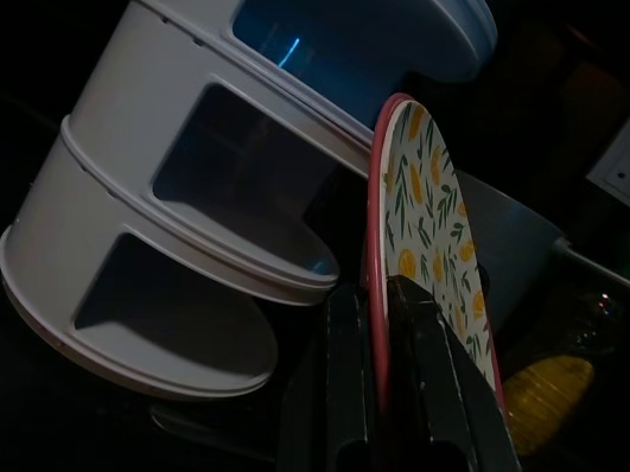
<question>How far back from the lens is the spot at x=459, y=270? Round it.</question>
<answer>9 in</answer>
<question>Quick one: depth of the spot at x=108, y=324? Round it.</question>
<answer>13 in</answer>
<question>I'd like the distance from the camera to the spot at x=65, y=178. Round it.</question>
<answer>11 in</answer>
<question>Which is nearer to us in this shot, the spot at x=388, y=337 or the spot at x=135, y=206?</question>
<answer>the spot at x=388, y=337</answer>
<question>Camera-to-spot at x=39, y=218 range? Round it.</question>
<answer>11 in</answer>
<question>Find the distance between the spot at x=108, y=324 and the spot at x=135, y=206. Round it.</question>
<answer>4 in</answer>
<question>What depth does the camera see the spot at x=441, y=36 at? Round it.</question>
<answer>11 in</answer>
